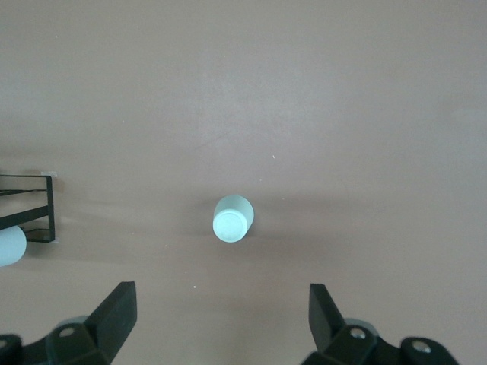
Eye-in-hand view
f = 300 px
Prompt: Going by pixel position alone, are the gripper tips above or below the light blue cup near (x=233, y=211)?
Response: The gripper tips appear below the light blue cup near (x=233, y=211) in the image.

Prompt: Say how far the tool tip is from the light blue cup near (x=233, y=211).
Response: I'd put it at 0.310 m.

